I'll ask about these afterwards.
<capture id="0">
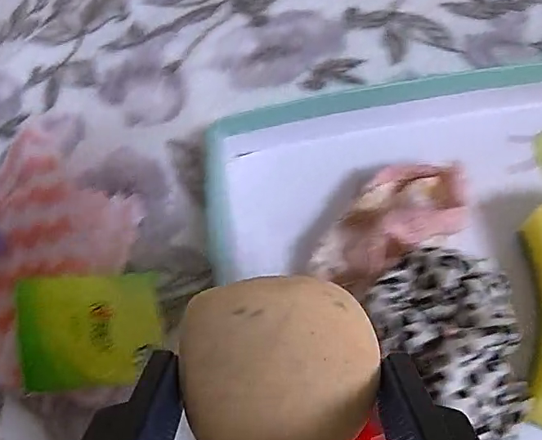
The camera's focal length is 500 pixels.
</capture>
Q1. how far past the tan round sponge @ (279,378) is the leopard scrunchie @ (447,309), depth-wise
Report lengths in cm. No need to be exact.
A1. ~5 centimetres.

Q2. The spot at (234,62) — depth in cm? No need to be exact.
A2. ~28 centimetres.

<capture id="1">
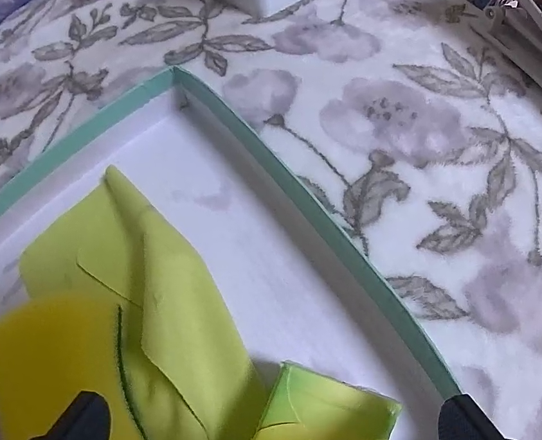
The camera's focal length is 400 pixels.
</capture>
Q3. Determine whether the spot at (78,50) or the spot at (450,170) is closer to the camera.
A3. The spot at (450,170).

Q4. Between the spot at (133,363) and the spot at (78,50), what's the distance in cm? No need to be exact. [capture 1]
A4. ~25 centimetres.

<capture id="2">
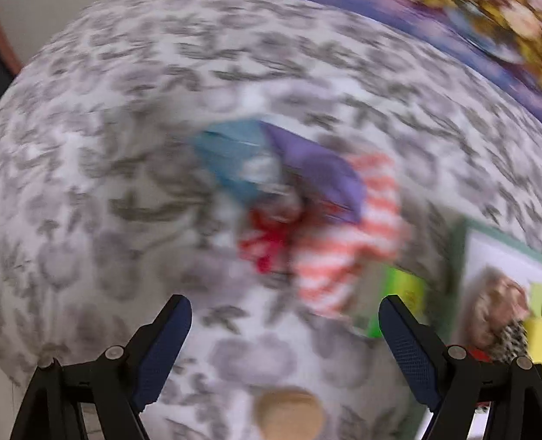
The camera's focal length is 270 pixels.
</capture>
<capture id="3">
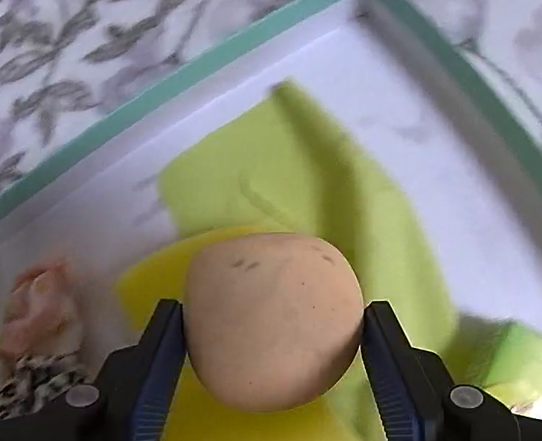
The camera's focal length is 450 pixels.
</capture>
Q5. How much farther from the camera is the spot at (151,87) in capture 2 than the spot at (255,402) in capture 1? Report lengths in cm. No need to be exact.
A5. 11 centimetres.

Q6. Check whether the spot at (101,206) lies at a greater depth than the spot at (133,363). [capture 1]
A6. Yes.

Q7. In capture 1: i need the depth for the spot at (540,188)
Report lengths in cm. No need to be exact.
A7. ~18 centimetres.

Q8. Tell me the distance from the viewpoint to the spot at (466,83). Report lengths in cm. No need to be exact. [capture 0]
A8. ~22 centimetres.

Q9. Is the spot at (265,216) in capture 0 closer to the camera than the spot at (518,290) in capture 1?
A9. No.

